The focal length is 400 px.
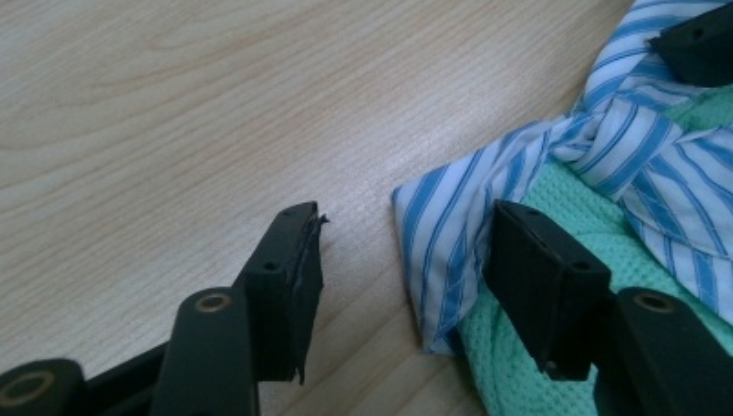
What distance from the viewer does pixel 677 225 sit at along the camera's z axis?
0.10 m

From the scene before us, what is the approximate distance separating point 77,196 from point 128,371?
0.07 m

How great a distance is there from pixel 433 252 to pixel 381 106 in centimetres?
5.2

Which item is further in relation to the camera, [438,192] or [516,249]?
[438,192]

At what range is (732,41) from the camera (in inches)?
4.06

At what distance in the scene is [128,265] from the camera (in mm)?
109

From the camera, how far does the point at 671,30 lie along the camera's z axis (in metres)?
0.11

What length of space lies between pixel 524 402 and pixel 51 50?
0.16 metres

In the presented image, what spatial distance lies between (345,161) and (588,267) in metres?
0.07

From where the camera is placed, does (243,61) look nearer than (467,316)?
No

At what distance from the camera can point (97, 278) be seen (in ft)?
0.35

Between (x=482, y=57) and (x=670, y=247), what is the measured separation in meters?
0.08

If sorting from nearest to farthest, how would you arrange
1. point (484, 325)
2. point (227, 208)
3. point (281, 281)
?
point (281, 281), point (484, 325), point (227, 208)

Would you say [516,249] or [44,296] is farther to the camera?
[44,296]

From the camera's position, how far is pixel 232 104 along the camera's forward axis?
0.399 feet

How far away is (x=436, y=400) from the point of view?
10.6cm

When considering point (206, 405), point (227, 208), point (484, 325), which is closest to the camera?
point (206, 405)

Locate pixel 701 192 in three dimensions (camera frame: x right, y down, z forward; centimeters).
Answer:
(8.7, -0.4, 10.3)

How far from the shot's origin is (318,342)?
0.353ft

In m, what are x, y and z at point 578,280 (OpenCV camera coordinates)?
(0.035, 0.012, 0.064)

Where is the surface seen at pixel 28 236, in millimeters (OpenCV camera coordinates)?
(-94, 8, 108)

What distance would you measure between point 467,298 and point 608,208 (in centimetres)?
5.4

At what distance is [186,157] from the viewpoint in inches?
4.60
